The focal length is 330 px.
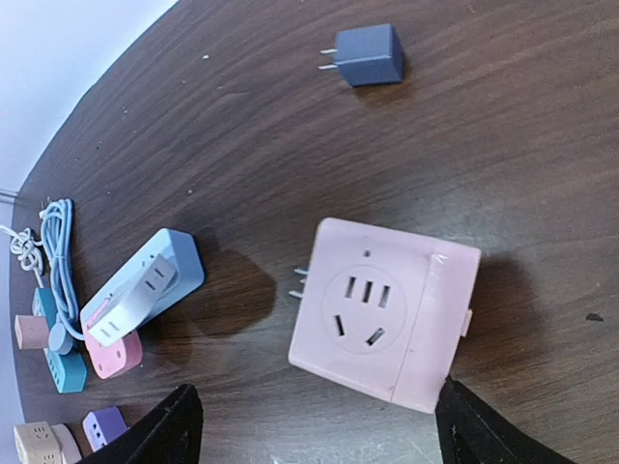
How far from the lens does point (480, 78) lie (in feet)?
0.513

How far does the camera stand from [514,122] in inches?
5.72

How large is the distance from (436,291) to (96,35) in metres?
0.547

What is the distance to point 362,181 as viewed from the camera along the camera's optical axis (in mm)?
181

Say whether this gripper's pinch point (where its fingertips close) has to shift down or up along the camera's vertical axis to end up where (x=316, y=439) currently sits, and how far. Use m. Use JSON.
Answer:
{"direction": "down", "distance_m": 0.070}

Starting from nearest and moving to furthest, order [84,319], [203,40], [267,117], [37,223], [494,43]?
1. [494,43]
2. [267,117]
3. [84,319]
4. [203,40]
5. [37,223]

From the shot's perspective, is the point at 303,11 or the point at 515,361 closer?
the point at 515,361

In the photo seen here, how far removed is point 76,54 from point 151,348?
1.521ft

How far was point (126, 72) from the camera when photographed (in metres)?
0.358

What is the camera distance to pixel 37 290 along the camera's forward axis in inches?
13.58

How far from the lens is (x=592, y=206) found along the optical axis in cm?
12.1

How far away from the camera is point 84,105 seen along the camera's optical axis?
16.52 inches

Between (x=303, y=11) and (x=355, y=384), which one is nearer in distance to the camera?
(x=355, y=384)

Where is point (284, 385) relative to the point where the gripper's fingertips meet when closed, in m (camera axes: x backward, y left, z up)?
(-0.091, 0.019, -0.040)

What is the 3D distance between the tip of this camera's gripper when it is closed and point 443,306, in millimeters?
50

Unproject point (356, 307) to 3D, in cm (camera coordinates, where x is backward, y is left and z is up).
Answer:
(-11.0, -1.5, -2.7)

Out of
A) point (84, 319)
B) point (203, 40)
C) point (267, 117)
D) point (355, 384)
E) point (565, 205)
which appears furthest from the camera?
point (203, 40)

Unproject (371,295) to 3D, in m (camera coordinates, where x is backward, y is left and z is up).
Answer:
(-0.108, -0.019, -0.022)

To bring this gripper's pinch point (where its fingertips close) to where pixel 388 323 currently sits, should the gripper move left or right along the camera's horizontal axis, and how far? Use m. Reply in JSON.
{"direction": "right", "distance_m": 0.023}

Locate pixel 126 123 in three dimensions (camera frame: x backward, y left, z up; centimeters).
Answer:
(-32.4, 21.8, 12.4)

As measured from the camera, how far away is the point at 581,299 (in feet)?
0.389

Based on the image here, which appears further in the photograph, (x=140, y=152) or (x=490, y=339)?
(x=140, y=152)

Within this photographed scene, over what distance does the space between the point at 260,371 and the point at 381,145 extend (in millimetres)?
156

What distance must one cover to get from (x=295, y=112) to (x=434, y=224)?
117 mm

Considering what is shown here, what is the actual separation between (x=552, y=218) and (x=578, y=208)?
0.052 ft

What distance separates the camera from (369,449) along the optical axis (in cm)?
15.4

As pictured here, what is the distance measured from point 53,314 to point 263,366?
0.346 m
